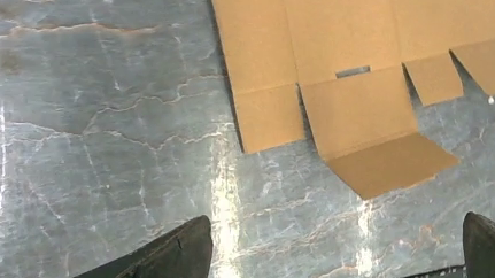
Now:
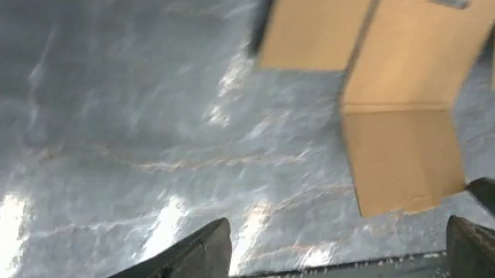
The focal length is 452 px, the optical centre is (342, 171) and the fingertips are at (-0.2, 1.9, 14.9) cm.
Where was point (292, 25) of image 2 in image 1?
[254, 125]
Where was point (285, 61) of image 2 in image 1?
[261, 145]
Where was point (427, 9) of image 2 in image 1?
[340, 83]
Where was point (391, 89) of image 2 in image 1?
[351, 136]
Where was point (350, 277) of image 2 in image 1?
out of view
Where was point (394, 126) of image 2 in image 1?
[373, 158]
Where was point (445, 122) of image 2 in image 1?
[419, 142]
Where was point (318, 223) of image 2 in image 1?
[352, 245]
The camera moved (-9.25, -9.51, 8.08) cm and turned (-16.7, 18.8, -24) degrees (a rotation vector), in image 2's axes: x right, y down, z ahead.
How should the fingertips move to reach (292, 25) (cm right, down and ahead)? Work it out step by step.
Match in image 1: (254, 125)
Lens distortion: small
With the camera's turn undone = (254, 125) rotated by (16.7, -18.8, 24) degrees = (135, -105)
Parallax in x = 135 − 292 = -157 px
Pixels from centre = 135 − 342 = -207 px
Depth = (focal length × move right − pixels from centre × move ahead) / parallax = (452 × (-9.25) − (-207) × 8.08) / (-157) = (-4181 − (-1672.56)) / (-157) = -2508.44 / (-157) = 16.0 cm
Right of the camera = (x − centre x) × depth / focal length = (292 − 342) × 16.0 / 452 = -1.8 cm
Down from the camera = (y − centre y) × depth / focal length = (25 − 171) × 16.0 / 452 = -5.2 cm
From the fingertips = (right, down, depth) − fingertips = (-1.8, -5.2, 16.0) − (-0.2, 1.9, 14.9) = (-1.6, -7.1, 1.1) cm
Would closing now pinch that exact spot? no
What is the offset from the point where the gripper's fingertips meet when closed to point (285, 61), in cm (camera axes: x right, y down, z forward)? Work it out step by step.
Match in image 1: (261, 145)
Lens distortion: small
With the camera's turn undone = (261, 145) rotated by (16.7, -18.8, 24) degrees = (136, -76)
Parallax in x = 136 − 285 = -149 px
Pixels from centre = 136 − 342 = -206 px
Depth = (focal length × move right − pixels from centre × move ahead) / parallax = (452 × (-9.25) − (-206) × 8.08) / (-149) = (-4181 − (-1664.48)) / (-149) = -2516.52 / (-149) = 16.9 cm
Right of the camera = (x − centre x) × depth / focal length = (285 − 342) × 16.9 / 452 = -2.1 cm
Down from the camera = (y − centre y) × depth / focal length = (61 − 171) × 16.9 / 452 = -4.1 cm
From the fingertips = (right, down, depth) − fingertips = (-2.1, -4.1, 16.9) − (-0.2, 1.9, 14.9) = (-1.9, -6.0, 2.0) cm
Would closing now pinch that exact spot? no
